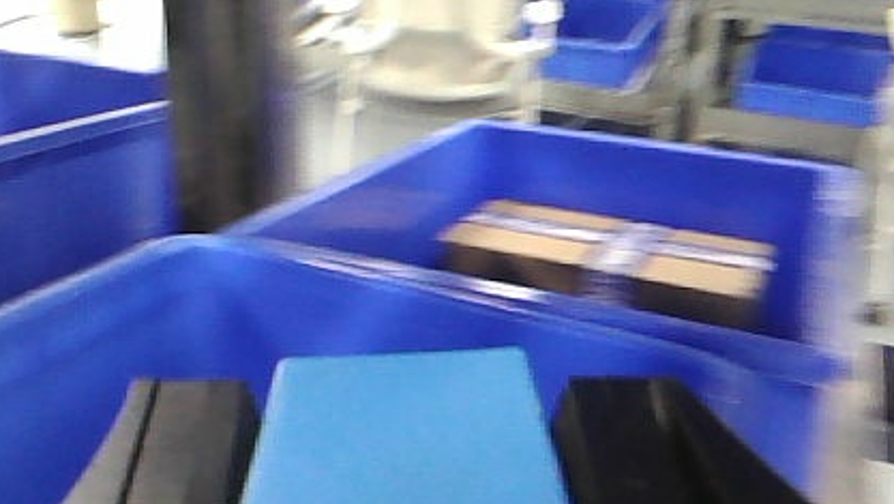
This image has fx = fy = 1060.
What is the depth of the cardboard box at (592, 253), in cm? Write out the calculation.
Actual span ≈ 26.2 cm
Opposite edges: (451, 225), (764, 288)
Apparent span = √((764 − 451)² + (288 − 225)²) = 319 px
Distance from the camera = focal length × actual span ÷ apparent span = 1060 × 26.2 ÷ 319 = 87.1 cm
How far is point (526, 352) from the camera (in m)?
0.54
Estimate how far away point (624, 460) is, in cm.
10.0
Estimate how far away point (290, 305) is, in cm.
59.0
